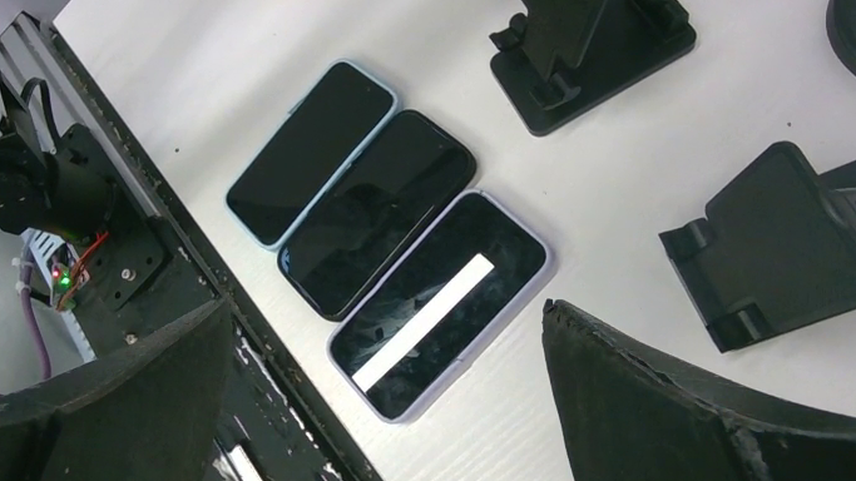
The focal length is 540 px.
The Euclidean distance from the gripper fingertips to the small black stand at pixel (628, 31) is 293 mm.
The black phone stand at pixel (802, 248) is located 183 mm from the end effector's fingertips.
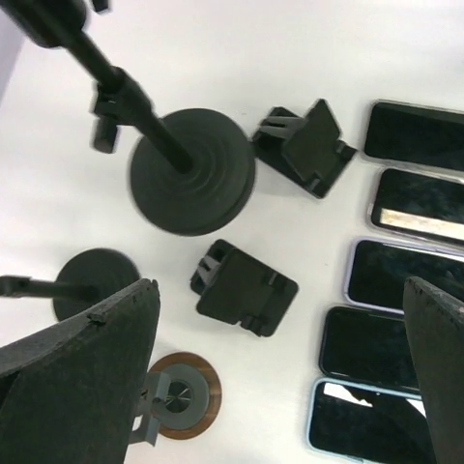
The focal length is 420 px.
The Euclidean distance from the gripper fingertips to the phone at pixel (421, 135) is 391 mm.
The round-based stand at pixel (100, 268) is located 416 mm from the end effector's fingertips.
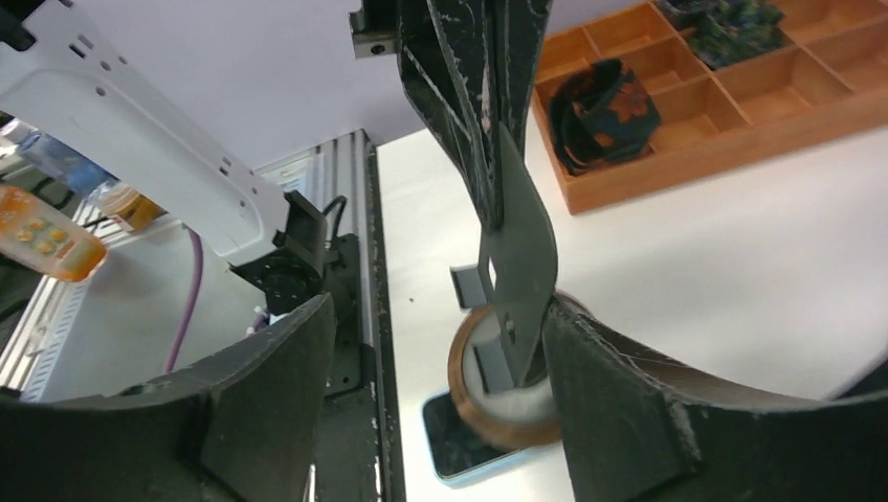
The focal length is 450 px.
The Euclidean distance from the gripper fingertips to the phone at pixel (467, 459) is 255 mm.
